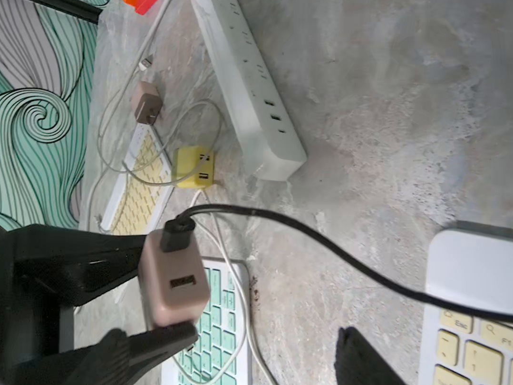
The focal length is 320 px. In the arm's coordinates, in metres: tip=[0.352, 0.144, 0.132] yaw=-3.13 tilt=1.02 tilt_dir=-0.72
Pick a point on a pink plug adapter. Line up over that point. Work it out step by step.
Pink plug adapter: pixel (171, 268)
Going straight down, the gripper lands at: (412, 284)
Offset right in the image ~ -0.074 m
Offset up in the image ~ 0.009 m
Image right, in the arm's axes = (cos(yaw), sin(yaw)) = (cos(-3.13), sin(-3.13)) = (-1.000, -0.012)
Image up, in the arm's axes = (-sin(yaw), cos(yaw)) = (0.012, -1.000)
Move = offset right * image right + offset up * image up = -0.074 * (-1.000, -0.012) + 0.009 * (0.012, -1.000) = (0.074, -0.008) m
New position = tip + move = (0.352, 0.144) + (0.074, -0.008) = (0.426, 0.136) m
Length of the move = sqrt(0.074**2 + (-0.008)**2) = 0.074 m
Lined up before the move (within 0.02 m)? 0.074 >= 0.02, so no
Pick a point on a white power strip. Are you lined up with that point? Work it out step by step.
White power strip: pixel (269, 141)
Going straight down, the gripper lands at: (412, 284)
Offset right in the image ~ -0.072 m
Offset up in the image ~ 0.082 m
Image right, in the arm's axes = (cos(yaw), sin(yaw)) = (cos(-3.13), sin(-3.13)) = (-1.000, -0.012)
Image up, in the arm's axes = (-sin(yaw), cos(yaw)) = (0.012, -1.000)
Move = offset right * image right + offset up * image up = -0.072 * (-1.000, -0.012) + 0.082 * (0.012, -1.000) = (0.073, -0.081) m
New position = tip + move = (0.352, 0.144) + (0.073, -0.081) = (0.425, 0.063) m
Length of the move = sqrt(0.073**2 + (-0.081)**2) = 0.109 m
Lined up (within 0.02 m)? 0.109 >= 0.02, so no
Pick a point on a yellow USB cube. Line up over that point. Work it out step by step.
Yellow USB cube: pixel (190, 155)
Going straight down, the gripper lands at: (412, 284)
Offset right in the image ~ -0.195 m
Offset up in the image ~ 0.089 m
Image right, in the arm's axes = (cos(yaw), sin(yaw)) = (cos(-3.13), sin(-3.13)) = (-1.000, -0.012)
Image up, in the arm's axes = (-sin(yaw), cos(yaw)) = (0.012, -1.000)
Move = offset right * image right + offset up * image up = -0.195 * (-1.000, -0.012) + 0.089 * (0.012, -1.000) = (0.196, -0.087) m
New position = tip + move = (0.352, 0.144) + (0.196, -0.087) = (0.548, 0.057) m
Length of the move = sqrt(0.196**2 + (-0.087)**2) = 0.214 m
Lined up before the move (within 0.02 m)? 0.214 >= 0.02, so no
